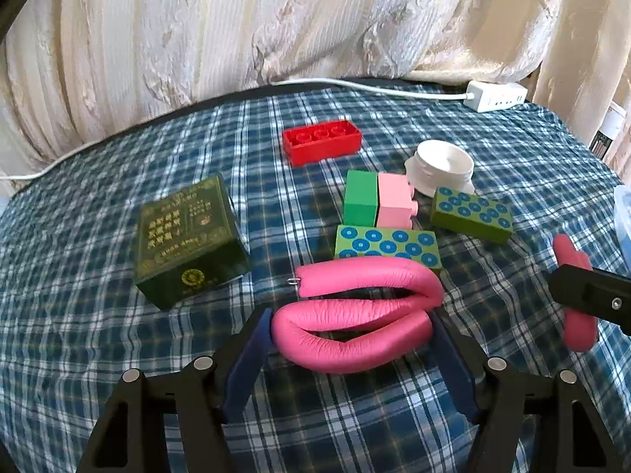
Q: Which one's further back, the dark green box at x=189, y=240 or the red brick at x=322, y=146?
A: the red brick
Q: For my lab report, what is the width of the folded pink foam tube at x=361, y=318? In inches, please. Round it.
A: 3 in
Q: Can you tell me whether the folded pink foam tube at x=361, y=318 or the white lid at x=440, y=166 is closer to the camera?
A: the folded pink foam tube
